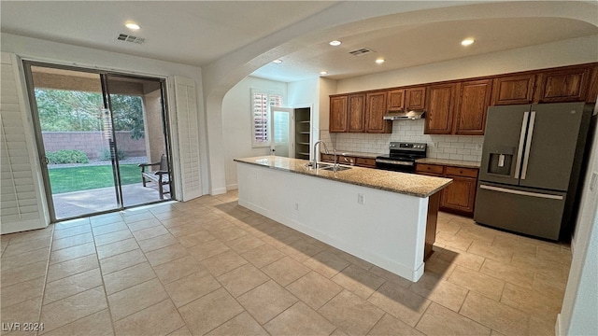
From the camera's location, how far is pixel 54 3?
2283 millimetres

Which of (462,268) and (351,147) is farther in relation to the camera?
(351,147)

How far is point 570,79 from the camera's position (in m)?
3.09

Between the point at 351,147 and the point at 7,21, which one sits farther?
the point at 351,147

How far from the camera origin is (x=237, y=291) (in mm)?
2123

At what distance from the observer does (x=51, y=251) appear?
2820mm

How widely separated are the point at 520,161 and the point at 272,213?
347 centimetres

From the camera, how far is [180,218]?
3.83m

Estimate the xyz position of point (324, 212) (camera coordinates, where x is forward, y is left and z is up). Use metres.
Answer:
(2.98, -0.32, -0.55)

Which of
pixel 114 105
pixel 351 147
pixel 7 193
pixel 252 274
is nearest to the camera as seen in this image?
pixel 252 274

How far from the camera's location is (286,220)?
3543mm

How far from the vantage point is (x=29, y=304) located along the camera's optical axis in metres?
1.97

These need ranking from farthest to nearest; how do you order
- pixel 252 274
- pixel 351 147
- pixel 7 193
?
pixel 351 147, pixel 7 193, pixel 252 274

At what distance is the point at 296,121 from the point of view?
6367 mm

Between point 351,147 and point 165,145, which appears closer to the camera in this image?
point 165,145

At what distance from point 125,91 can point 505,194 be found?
21.2 ft

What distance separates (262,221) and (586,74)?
15.3 feet

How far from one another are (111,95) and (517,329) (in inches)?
228

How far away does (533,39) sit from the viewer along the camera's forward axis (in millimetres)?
3195

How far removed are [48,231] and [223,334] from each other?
3.48 meters

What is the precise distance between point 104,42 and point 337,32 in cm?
329

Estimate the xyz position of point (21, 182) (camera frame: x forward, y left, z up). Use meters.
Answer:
(3.26, 3.78, -0.20)

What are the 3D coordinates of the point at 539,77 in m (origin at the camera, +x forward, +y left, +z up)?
(3.27, -3.29, 1.23)
